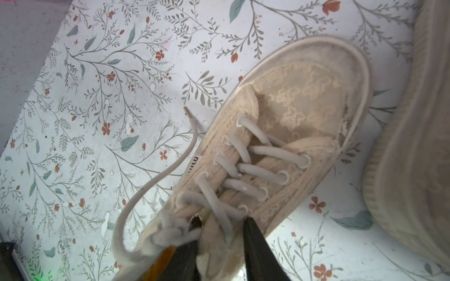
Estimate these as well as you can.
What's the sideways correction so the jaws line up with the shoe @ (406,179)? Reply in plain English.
Roughly 4.2 inches to the right.

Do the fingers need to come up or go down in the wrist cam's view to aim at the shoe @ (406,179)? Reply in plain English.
Go up to aim at the shoe @ (406,179).

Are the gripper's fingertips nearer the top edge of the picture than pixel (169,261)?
Yes.

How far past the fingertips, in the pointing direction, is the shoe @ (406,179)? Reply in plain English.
Looks like 0.4 inches.

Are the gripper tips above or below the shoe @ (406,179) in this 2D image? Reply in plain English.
In the 2D image, the gripper tips are below the shoe @ (406,179).

